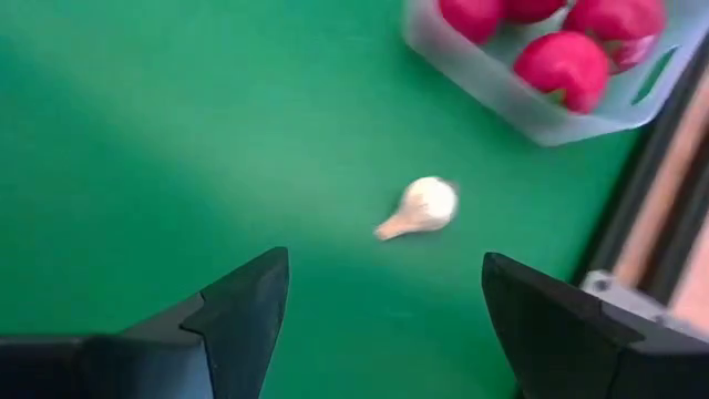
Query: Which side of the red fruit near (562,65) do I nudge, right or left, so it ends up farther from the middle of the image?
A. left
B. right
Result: A
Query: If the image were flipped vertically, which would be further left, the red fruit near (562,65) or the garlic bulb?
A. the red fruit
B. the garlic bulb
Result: B
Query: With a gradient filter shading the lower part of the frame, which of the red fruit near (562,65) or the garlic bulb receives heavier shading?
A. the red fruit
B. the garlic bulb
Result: B
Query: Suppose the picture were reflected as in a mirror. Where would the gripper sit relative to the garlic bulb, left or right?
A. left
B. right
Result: B
